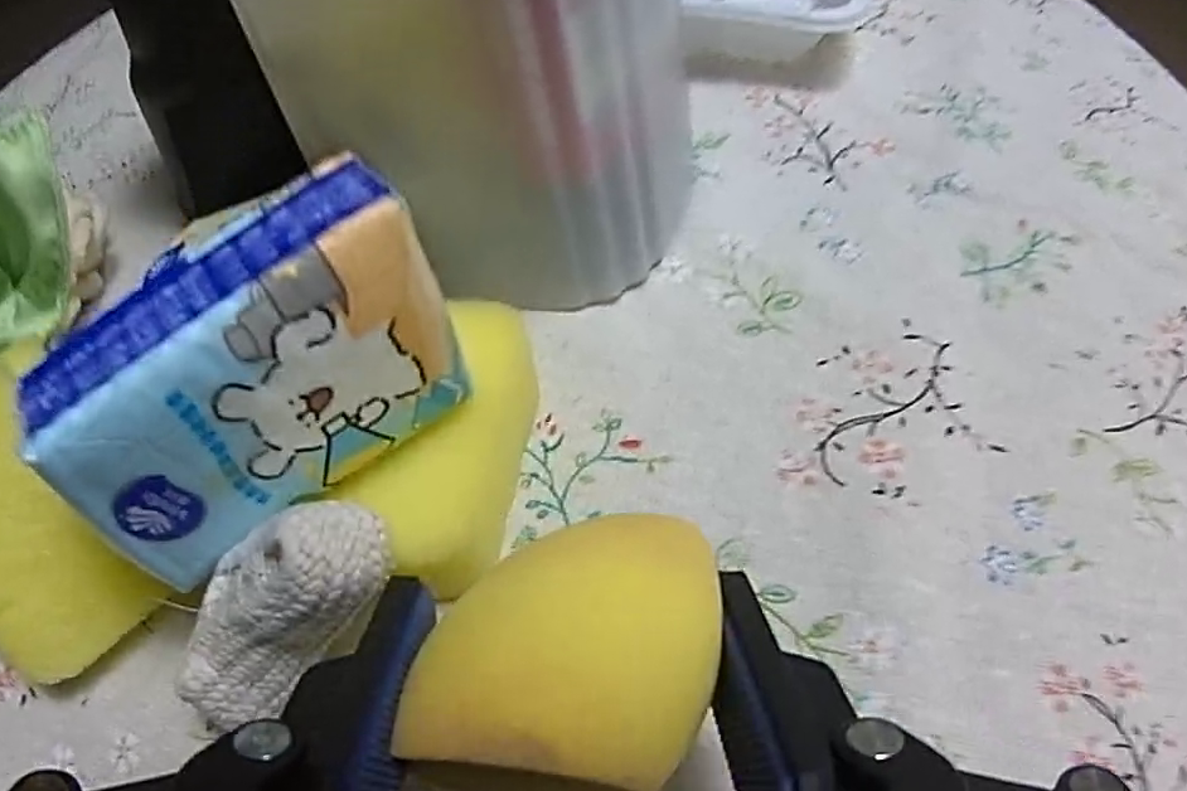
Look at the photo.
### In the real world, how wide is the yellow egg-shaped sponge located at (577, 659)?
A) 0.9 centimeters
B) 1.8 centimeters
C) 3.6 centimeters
C) 3.6 centimeters

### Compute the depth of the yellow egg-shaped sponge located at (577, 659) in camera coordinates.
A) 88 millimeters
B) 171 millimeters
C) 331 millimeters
A) 88 millimeters

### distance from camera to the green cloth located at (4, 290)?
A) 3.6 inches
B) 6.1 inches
B) 6.1 inches

